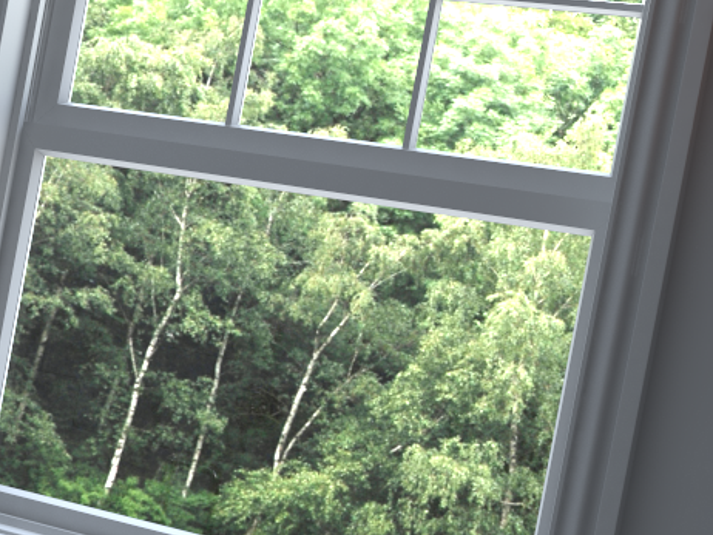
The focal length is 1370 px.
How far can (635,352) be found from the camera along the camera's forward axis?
57.9 inches

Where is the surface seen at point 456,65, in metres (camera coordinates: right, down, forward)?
(1.06, -2.14, 14.76)

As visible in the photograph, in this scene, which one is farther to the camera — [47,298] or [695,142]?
[47,298]

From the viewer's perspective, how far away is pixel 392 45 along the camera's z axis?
1485 centimetres

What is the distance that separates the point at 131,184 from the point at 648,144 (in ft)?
43.2

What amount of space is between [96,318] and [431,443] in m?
3.63

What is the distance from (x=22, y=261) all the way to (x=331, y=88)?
42.7ft

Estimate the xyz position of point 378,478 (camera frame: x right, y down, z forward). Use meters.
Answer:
(0.22, 2.13, 13.70)

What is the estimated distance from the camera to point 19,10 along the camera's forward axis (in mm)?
1870

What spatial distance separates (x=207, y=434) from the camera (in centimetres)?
1383

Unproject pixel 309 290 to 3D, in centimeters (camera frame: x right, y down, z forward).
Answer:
(-48, 25, 1421)

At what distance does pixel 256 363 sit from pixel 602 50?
493 cm

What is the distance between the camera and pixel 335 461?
1376 cm

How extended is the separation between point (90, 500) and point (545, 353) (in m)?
4.81

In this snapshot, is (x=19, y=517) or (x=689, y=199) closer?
(x=689, y=199)

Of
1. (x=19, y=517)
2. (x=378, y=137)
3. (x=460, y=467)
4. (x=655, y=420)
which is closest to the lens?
(x=655, y=420)

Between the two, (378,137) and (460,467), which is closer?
(460,467)

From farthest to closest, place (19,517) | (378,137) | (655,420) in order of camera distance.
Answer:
(378,137) → (19,517) → (655,420)

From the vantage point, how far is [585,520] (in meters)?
1.47

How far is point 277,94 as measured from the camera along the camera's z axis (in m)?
14.7

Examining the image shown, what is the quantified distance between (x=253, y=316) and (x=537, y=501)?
136 inches

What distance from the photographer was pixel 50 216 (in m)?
14.2

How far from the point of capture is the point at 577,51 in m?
14.7
